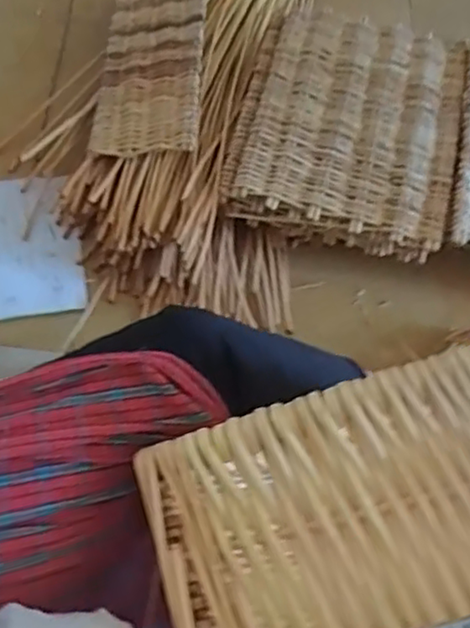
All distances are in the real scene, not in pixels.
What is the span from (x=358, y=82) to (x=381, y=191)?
169mm

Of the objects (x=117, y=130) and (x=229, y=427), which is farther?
(x=117, y=130)

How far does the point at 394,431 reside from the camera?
39.7 cm

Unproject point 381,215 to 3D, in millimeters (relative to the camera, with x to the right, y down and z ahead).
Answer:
(178, -123, 827)

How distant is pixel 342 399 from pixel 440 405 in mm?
53

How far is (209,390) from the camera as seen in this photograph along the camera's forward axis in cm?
46.1

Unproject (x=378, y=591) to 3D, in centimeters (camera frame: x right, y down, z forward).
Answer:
(7.6, 14.9, 38.4)

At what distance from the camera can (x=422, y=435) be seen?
0.393 meters

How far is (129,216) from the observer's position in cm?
83.3

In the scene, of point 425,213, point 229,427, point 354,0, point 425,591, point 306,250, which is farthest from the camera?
point 354,0

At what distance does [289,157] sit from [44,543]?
0.576m

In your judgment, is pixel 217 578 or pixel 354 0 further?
pixel 354 0

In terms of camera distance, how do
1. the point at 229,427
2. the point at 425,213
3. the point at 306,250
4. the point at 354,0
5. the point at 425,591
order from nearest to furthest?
the point at 425,591 → the point at 229,427 → the point at 425,213 → the point at 306,250 → the point at 354,0

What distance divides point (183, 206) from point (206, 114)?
6.63 inches

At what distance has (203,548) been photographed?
414 millimetres

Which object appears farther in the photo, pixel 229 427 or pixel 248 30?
pixel 248 30

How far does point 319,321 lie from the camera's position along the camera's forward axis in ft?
3.021

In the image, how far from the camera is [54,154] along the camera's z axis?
3.039 ft

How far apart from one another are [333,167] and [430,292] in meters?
0.224

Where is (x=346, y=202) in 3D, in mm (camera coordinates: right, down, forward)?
(136, -139, 827)

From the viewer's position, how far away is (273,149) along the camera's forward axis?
0.844 meters

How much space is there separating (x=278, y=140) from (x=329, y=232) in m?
0.137

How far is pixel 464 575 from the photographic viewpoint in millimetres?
376
